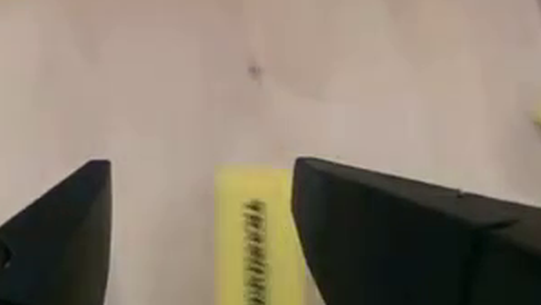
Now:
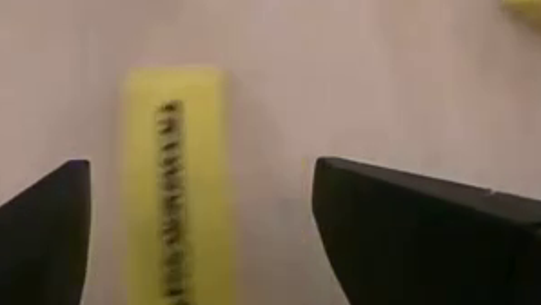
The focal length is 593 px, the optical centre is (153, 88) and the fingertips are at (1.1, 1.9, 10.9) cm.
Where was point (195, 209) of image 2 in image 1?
[273, 289]
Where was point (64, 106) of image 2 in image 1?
[167, 196]
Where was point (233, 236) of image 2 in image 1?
out of view
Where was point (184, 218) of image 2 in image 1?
[265, 298]
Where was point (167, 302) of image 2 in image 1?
out of view
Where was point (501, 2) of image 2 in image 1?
[536, 122]
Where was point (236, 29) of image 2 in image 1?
[307, 136]
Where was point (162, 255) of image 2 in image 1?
out of view
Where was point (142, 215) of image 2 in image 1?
[232, 292]
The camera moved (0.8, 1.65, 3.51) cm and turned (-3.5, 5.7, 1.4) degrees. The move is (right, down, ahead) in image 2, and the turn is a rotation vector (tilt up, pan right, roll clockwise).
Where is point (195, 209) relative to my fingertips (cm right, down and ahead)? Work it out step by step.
In image 1: (273, 289)
Lens distortion: small
Without the rotation = (273, 289) rotated by (3.5, -5.7, -1.4) degrees = (215, 245)
Shift in y = 245 - 209 = 36 px
Pixels from centre = 245 - 88 = 157 px
Depth = (focal length · move down - pixels from centre · move ahead) / shift = (593 · 1.65 - 157 · 3.51) / 36 = (978.45 - 551.07) / 36 = 427.38 / 36 = 11.9 cm
Right of the camera = (x - centre x) · depth / focal length = (195 - 153) · 11.9 / 593 = 0.8 cm
Down from the camera = (y - centre y) · depth / focal length = (209 - 88) · 11.9 / 593 = 2.4 cm
Offset = (right, down, depth) - fingertips = (0.8, 2.4, 11.9) - (1.1, 1.9, 10.9) = (-0.3, 0.5, 1.0) cm
Between the fingers? maybe
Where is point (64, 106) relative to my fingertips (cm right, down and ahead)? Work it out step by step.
In image 1: (167, 196)
Lens distortion: small
Without the rotation = (167, 196) rotated by (3.5, -5.7, -1.4) degrees = (110, 159)
Shift in y = 159 - 106 = 53 px
Pixels from centre = 159 - 88 = 71 px
Depth = (focal length · move down - pixels from centre · move ahead) / shift = (593 · 1.65 - 71 · 3.51) / 53 = (978.45 - 249.21) / 53 = 729.24 / 53 = 13.8 cm
Right of the camera = (x - centre x) · depth / focal length = (64 - 153) · 13.8 / 593 = -2.1 cm
Down from the camera = (y - centre y) · depth / focal length = (106 - 88) · 13.8 / 593 = 0.4 cm
Offset = (right, down, depth) - fingertips = (-2.1, 0.4, 13.8) - (1.1, 1.9, 10.9) = (-3.2, -1.5, 2.9) cm
Between the fingers? no
